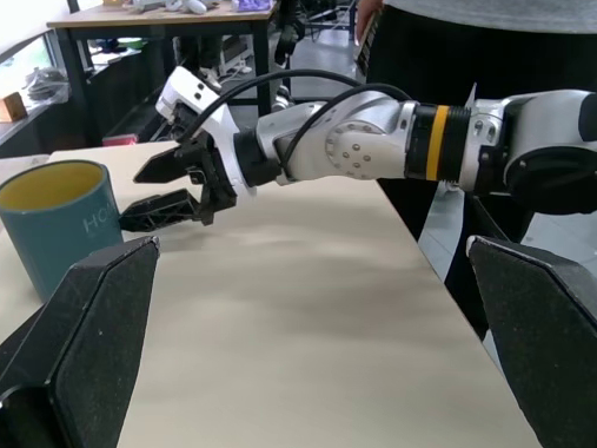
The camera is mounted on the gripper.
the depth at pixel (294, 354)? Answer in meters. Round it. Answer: 0.32 meters
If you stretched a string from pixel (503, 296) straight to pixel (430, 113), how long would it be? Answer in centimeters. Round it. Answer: 27 centimeters
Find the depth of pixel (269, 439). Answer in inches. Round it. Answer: 11 inches
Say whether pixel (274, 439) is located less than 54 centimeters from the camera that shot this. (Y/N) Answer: Y
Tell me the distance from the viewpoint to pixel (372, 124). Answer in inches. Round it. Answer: 13 inches
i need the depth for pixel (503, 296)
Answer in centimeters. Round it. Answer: 9 centimeters
